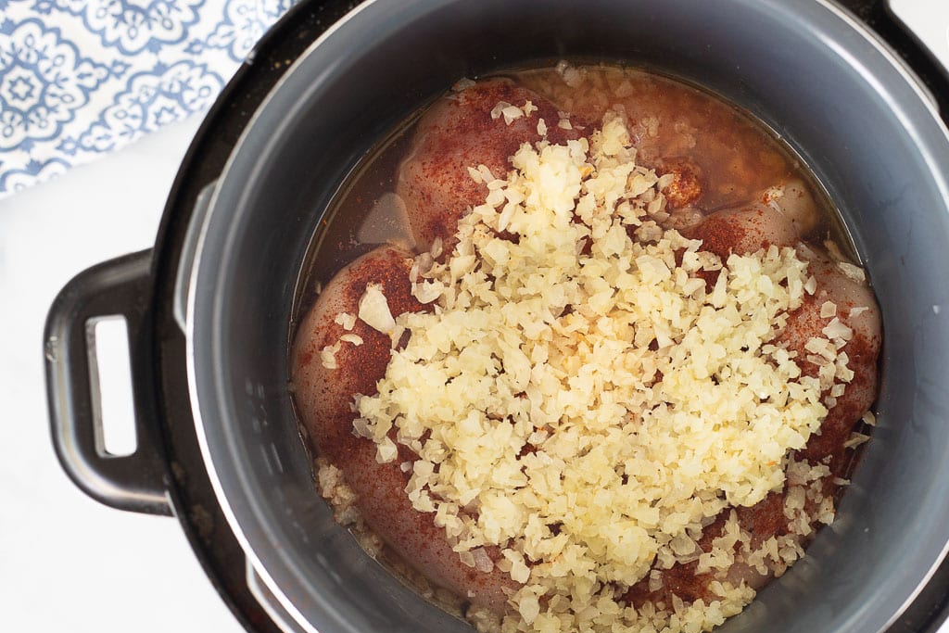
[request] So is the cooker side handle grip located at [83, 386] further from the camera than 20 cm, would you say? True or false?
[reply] true
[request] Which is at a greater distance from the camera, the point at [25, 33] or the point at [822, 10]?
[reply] the point at [25, 33]
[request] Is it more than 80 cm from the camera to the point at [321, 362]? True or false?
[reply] false
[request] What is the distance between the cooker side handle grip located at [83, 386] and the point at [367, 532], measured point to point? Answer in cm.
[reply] 9.8 cm
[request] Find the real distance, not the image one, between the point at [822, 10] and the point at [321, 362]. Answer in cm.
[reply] 18.5 cm
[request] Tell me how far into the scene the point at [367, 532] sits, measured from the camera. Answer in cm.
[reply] 35.6 cm
